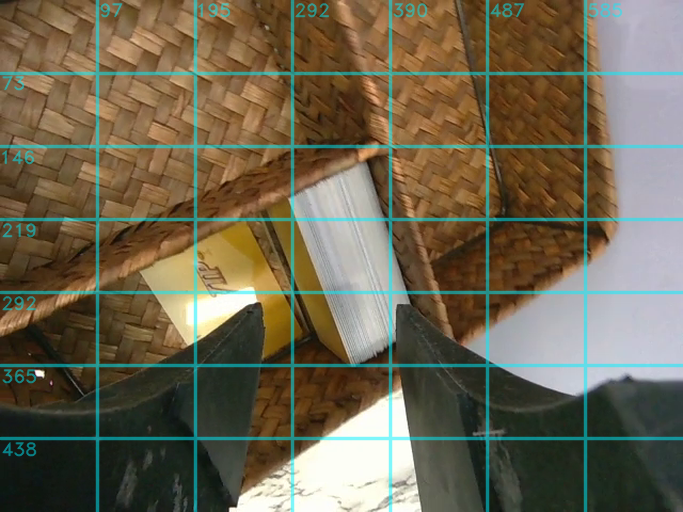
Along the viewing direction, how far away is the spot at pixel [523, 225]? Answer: About 0.255 m.
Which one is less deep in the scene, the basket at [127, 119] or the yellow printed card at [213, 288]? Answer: The basket.
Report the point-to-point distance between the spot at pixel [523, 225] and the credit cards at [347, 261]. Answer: About 0.137 m.
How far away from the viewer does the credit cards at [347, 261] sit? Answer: About 0.174 m.
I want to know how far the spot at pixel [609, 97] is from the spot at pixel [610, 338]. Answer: About 0.124 m.
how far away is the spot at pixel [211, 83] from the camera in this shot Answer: About 0.189 m.
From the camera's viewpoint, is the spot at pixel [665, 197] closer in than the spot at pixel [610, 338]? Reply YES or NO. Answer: YES.
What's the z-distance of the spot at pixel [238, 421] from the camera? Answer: About 0.110 m.
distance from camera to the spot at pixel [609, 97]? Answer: About 0.195 m.
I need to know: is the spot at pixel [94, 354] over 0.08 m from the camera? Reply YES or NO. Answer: YES.
